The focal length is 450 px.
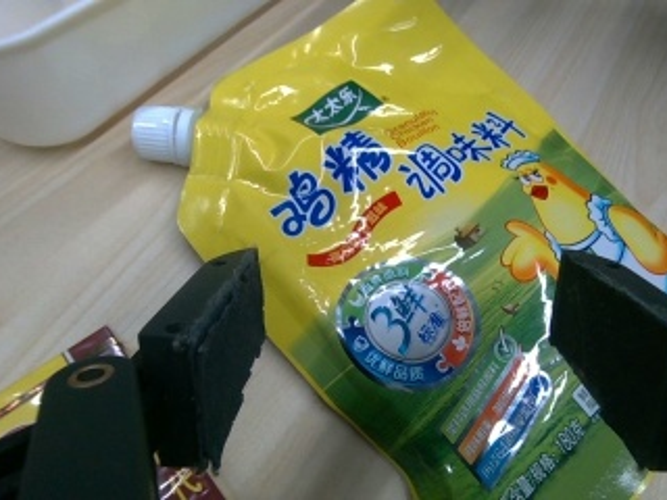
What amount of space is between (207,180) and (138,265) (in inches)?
1.48

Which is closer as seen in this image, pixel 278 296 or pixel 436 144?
pixel 278 296

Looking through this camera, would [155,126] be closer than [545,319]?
No

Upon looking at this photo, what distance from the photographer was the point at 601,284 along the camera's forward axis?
0.074m

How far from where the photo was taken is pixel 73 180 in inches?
6.87

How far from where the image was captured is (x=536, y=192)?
156mm

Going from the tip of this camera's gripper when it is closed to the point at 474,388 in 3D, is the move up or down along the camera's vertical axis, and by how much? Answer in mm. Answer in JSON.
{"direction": "down", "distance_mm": 32}

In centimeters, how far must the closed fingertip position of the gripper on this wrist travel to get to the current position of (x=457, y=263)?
3.8

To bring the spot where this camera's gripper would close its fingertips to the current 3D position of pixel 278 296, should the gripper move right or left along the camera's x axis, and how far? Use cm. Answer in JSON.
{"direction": "left", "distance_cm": 3.6}

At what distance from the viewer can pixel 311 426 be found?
13.9 cm

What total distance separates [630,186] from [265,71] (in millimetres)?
167

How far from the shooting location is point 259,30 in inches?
8.72

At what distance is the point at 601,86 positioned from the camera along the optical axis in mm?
222

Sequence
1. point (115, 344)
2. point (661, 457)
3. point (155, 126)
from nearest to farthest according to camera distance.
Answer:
1. point (661, 457)
2. point (115, 344)
3. point (155, 126)

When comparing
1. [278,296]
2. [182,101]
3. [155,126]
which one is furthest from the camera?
[182,101]

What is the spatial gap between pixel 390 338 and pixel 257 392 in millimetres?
45

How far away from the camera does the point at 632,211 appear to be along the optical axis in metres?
0.161

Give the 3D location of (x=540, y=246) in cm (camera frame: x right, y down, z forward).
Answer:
(6.9, -0.1, 14.5)

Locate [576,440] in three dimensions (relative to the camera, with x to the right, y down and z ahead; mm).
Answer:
(68, 54, 121)

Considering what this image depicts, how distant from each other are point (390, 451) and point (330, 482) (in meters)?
0.020

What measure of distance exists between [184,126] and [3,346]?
0.295 ft

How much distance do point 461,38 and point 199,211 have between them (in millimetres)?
139

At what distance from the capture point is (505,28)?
0.782 feet

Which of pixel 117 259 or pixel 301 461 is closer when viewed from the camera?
pixel 301 461

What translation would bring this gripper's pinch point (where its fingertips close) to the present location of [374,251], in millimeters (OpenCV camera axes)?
(-5, -7, 36)

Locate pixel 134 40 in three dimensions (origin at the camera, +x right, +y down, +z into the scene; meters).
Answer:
(-0.071, -0.076, 0.169)

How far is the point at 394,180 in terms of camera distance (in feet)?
0.520
